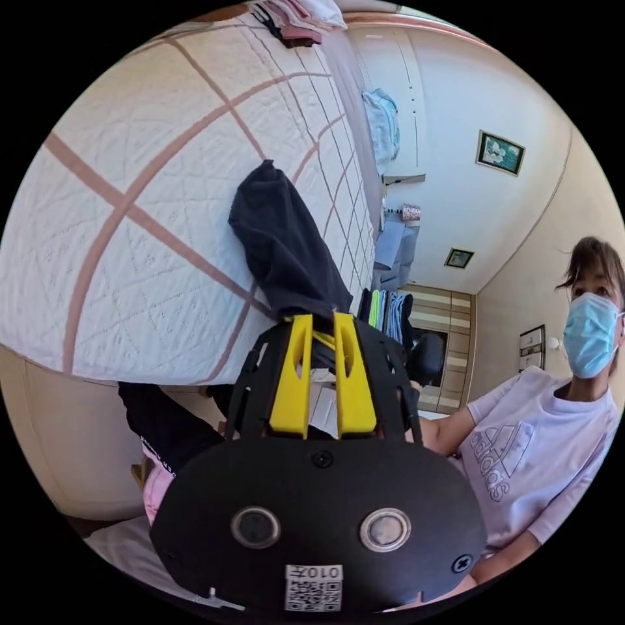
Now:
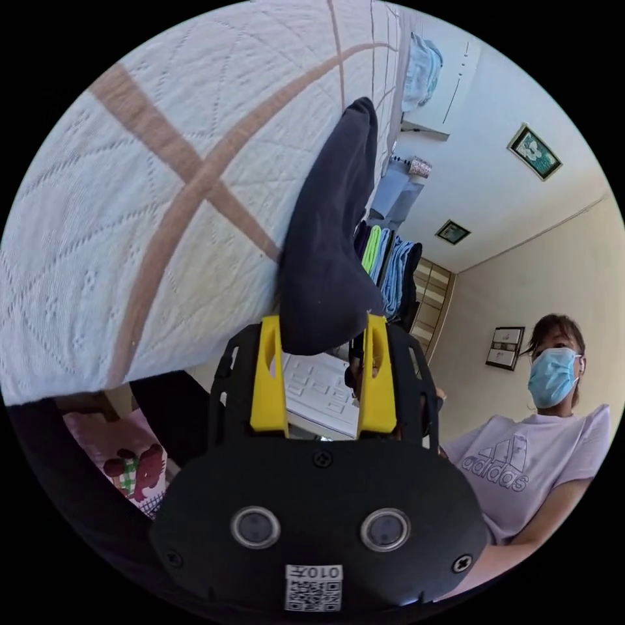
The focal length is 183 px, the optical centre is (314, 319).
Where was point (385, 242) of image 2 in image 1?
[383, 301]
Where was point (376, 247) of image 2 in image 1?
[378, 306]
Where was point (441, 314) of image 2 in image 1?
[470, 338]
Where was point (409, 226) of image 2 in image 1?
[420, 263]
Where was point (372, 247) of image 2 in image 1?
[375, 307]
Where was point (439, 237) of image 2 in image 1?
[449, 266]
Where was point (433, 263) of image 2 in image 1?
[452, 291]
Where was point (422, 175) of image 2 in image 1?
[415, 218]
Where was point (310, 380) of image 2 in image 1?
hidden
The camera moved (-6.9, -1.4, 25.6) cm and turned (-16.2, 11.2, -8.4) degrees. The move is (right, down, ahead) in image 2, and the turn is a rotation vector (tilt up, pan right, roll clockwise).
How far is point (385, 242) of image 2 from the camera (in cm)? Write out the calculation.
Same point in image 1: (383, 301)
Lens distortion: too large to triangulate
Depth: about 64.2 cm
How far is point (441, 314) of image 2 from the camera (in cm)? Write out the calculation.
Same point in image 1: (470, 338)
Lens distortion: too large to triangulate
Depth: about 305.4 cm
